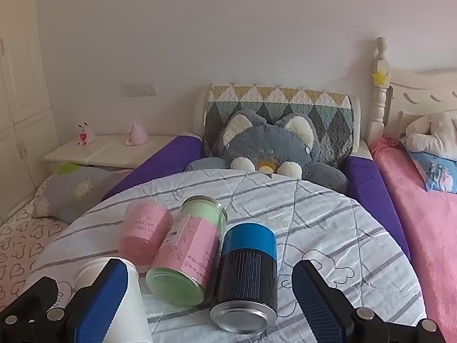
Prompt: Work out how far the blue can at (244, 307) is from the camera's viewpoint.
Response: 20.2 cm

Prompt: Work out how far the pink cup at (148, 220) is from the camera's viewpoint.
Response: 31.3 cm

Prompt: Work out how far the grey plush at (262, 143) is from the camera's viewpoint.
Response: 91.6 cm

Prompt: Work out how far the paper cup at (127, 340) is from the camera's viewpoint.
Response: 17.9 cm

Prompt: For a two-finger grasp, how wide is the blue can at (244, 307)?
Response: 5.8 cm

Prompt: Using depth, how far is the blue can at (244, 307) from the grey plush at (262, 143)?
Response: 79.3 cm

